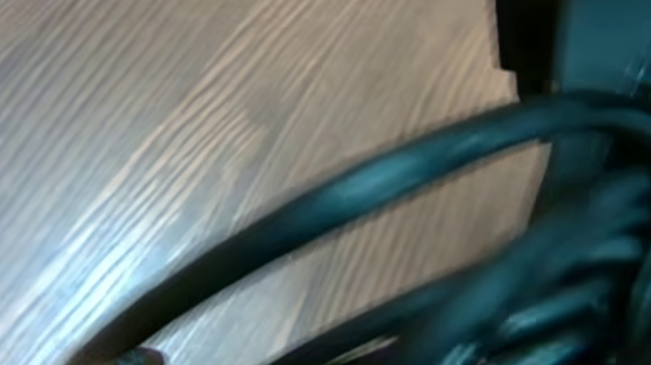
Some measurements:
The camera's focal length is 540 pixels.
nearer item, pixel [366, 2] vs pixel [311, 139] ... pixel [311, 139]
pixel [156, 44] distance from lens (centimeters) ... 44.6
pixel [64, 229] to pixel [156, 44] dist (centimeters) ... 16.7
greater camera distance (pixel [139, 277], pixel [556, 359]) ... pixel [139, 277]
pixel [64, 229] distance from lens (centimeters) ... 37.5
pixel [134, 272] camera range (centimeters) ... 37.7
